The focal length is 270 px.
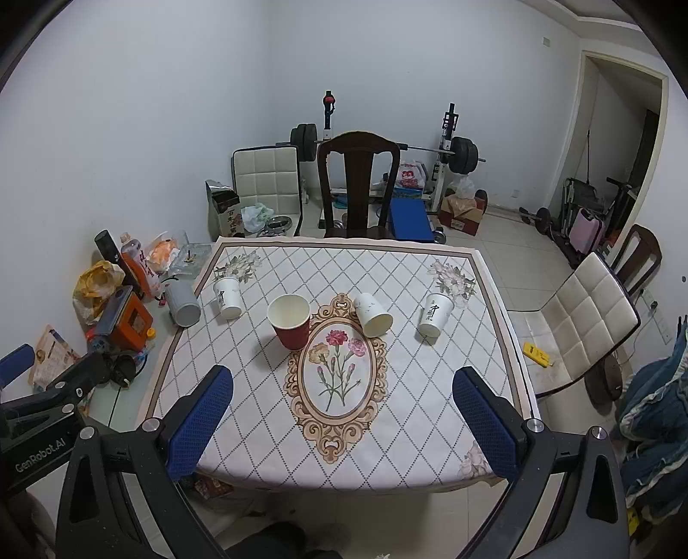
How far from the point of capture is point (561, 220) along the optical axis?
6.997 feet

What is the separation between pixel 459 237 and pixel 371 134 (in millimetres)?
1325

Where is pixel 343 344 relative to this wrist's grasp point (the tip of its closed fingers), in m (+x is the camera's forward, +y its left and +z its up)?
(0.447, -0.003, -0.079)

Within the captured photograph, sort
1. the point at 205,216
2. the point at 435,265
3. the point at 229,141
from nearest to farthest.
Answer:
the point at 435,265
the point at 205,216
the point at 229,141

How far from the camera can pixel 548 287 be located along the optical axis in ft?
5.624

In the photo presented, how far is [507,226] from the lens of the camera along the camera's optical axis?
7.532 ft

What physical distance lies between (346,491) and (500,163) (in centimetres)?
282.1

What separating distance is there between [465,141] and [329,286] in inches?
71.76

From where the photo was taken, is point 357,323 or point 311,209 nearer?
point 357,323

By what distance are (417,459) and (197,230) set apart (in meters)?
1.214

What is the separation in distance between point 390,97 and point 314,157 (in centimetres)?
84.1

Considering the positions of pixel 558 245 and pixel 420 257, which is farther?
pixel 558 245

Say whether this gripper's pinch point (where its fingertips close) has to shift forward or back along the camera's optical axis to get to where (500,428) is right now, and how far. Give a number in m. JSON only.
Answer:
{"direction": "back", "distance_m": 0.060}

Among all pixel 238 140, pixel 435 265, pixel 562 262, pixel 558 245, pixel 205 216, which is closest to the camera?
pixel 435 265

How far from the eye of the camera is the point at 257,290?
68.4cm

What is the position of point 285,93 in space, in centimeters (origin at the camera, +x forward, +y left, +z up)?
(174.9, 47.6, 167.7)

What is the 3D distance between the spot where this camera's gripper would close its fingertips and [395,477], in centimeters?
39.9

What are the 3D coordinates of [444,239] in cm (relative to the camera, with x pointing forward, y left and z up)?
(192.3, -79.3, 40.6)

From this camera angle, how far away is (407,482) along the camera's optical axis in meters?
0.374

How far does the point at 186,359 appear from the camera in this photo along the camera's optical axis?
0.532 metres

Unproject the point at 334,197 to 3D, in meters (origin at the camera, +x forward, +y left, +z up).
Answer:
(2.410, 0.068, 0.897)

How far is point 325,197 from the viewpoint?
1320mm

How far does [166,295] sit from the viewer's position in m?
0.581

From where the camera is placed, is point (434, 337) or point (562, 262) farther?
point (562, 262)

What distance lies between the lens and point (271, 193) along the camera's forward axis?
142.5 cm

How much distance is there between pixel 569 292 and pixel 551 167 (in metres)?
2.175

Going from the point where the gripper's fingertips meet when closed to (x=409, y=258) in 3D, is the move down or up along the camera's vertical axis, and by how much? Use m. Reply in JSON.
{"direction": "up", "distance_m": 0.137}
